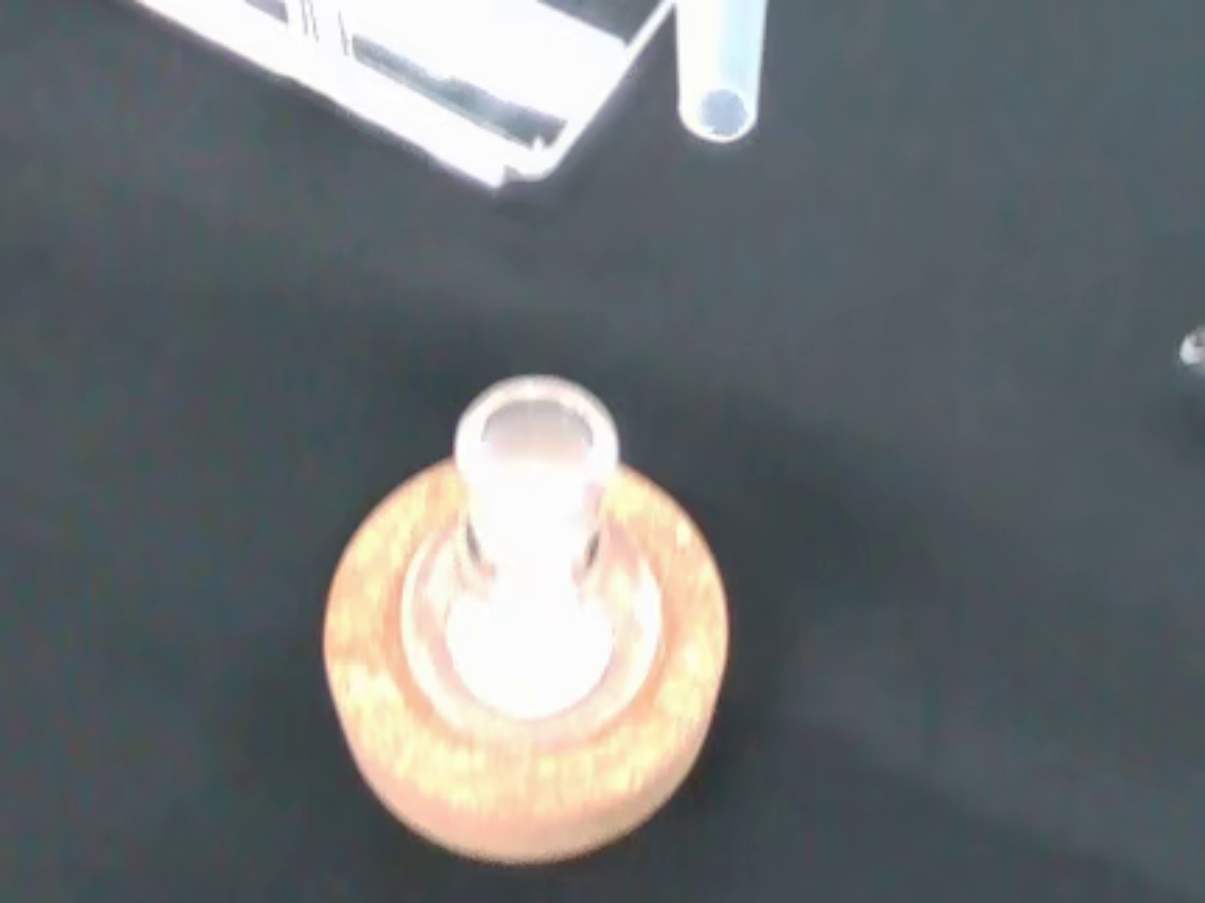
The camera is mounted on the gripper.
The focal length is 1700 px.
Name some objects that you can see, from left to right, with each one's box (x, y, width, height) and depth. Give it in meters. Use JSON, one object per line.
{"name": "round wooden stand", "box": [324, 461, 403, 403], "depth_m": 0.321}
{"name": "clear glass flask", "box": [400, 377, 263, 369], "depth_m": 0.317}

